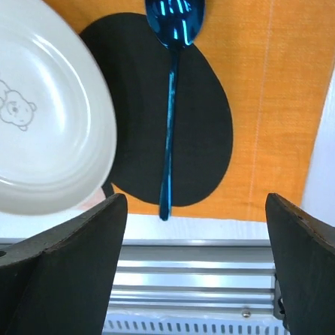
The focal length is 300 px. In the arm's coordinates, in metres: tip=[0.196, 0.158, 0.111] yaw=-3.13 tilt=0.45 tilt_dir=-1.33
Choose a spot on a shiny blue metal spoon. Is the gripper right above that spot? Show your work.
Shiny blue metal spoon: pixel (170, 116)
Going straight down, the gripper lands at: (209, 131)
Offset right in the image ≈ -0.031 m
Offset up in the image ≈ 0.011 m
Image right, in the arm's axes = (cos(yaw), sin(yaw)) = (cos(-3.13), sin(-3.13)) = (-1.000, -0.012)
Image up, in the arm's axes = (-sin(yaw), cos(yaw)) = (0.012, -1.000)
Move = offset right × image right + offset up × image up = -0.031 × (-1.000, -0.012) + 0.011 × (0.012, -1.000) = (0.031, -0.011) m
Goal = tip + move = (0.196, 0.158) + (0.031, -0.011) = (0.227, 0.147) m
Distance to move = √(0.031² + (-0.011)²) = 0.033 m
Lined up (within 0.02 m)? 0.033 ≥ 0.02, so no
